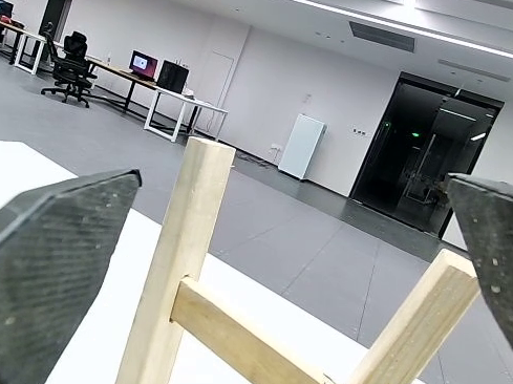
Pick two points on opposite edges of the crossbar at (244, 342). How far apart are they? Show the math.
Actual size ~ 2.8 cm
Opposite edges: (228, 365), (255, 328)
Size in the image = sqrt((255 - 228)**2 + (365 - 328)**2) = 46 px
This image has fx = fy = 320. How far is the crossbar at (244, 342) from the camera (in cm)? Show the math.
Depth = focal length * actual size / size in the image = 320 * 2.8 / 46 = 19.5 cm
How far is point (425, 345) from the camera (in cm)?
15.4
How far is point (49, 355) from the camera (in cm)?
6.1
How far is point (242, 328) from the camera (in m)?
0.191
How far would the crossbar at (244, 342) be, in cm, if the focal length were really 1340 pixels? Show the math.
Depth = focal length * actual size / size in the image = 1340 * 2.8 / 46 = 81.6 cm
